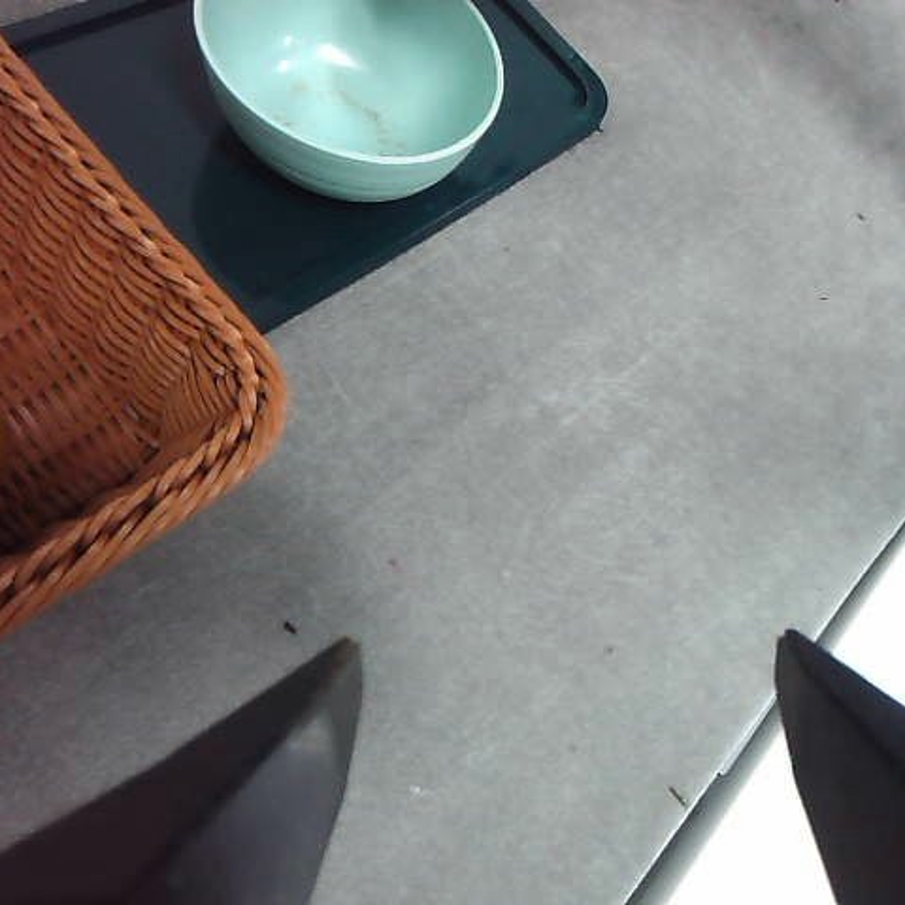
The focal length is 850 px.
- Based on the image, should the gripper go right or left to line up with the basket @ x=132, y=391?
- left
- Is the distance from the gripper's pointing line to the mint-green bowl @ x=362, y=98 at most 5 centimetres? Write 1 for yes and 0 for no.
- 0
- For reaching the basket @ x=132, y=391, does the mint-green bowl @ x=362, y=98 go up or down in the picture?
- down
